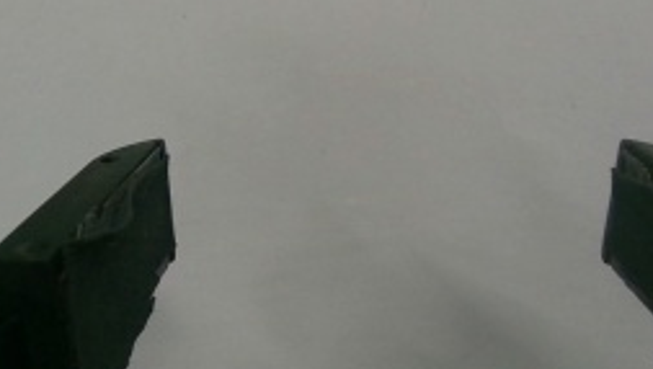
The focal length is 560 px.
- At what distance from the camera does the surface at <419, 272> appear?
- Around 13.1 centimetres
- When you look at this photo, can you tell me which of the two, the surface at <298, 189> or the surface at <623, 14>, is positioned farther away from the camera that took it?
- The surface at <623, 14>
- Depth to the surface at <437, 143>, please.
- Around 14.8 centimetres
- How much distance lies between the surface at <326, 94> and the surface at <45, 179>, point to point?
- Around 7.4 centimetres
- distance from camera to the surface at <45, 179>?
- Around 13.9 centimetres
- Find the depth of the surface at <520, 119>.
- Around 15.3 centimetres
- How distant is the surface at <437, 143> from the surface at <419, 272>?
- Around 3.7 centimetres
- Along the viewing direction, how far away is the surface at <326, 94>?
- Around 15.4 centimetres
